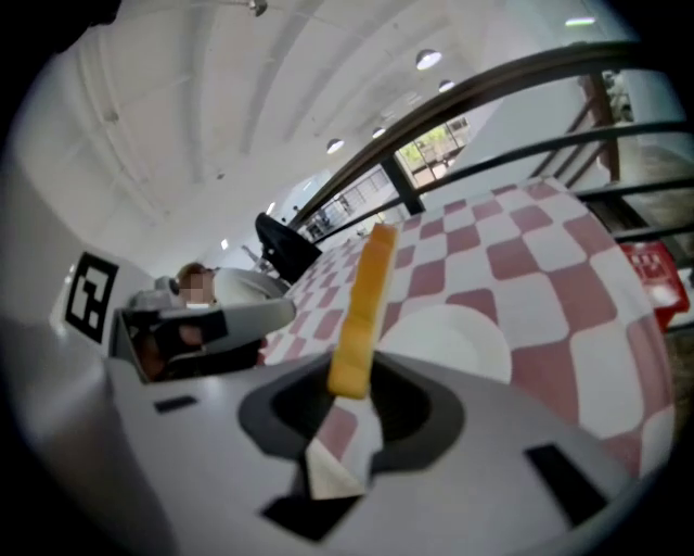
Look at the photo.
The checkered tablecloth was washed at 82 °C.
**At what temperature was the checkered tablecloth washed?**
82 °C

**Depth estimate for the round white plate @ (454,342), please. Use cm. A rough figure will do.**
Around 16 centimeters

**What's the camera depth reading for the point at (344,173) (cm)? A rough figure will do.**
Around 60 centimeters

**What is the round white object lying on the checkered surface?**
A plate

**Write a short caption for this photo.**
A gripper holds a yellow-orange object over a checkered tablecloth beside a dark railing.

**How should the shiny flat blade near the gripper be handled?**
Carefully, keeping clear of its edges

